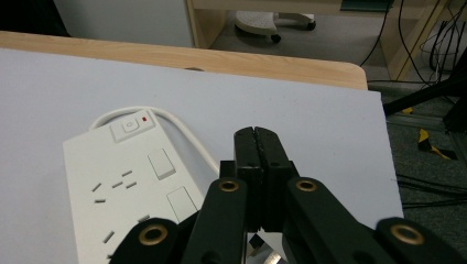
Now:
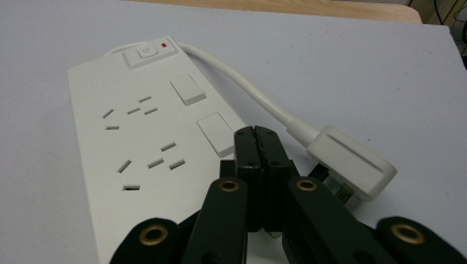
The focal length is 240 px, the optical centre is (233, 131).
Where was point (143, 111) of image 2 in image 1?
[125, 185]
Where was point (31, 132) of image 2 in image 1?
[30, 197]
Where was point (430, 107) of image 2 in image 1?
[356, 170]
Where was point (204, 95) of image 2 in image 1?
[174, 170]
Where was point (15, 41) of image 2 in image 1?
[16, 103]
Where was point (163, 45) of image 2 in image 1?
[143, 119]
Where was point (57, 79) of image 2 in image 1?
[53, 144]
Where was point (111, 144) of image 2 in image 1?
[99, 216]
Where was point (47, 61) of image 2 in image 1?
[44, 124]
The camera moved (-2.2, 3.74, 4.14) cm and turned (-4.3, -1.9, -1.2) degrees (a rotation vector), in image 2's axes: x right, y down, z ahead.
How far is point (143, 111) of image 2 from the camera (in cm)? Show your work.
Same point in image 1: (125, 185)
Lens distortion: small
With the camera's turn undone = (125, 185) rotated by (4.3, 1.9, 1.2) degrees = (135, 164)
Shift in y = 164 - 111 = 53 px
Pixels from centre = 164 - 131 = 33 px
Depth = (focal length × move down - pixels from centre × move ahead) / shift = (240 × 3.74 - 33 × 4.14) / 53 = (897.6 - 136.62) / 53 = 760.98 / 53 = 14.4 cm
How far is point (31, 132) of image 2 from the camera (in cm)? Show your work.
Same point in image 1: (30, 197)
Lens distortion: small
With the camera's turn undone = (30, 197) rotated by (4.3, 1.9, 1.2) degrees = (45, 173)
Shift in y = 173 - 132 = 41 px
Pixels from centre = 173 - 131 = 42 px
Depth = (focal length × move down - pixels from centre × move ahead) / shift = (240 × 3.74 - 42 × 4.14) / 41 = (897.6 - 173.88) / 41 = 723.72 / 41 = 17.7 cm
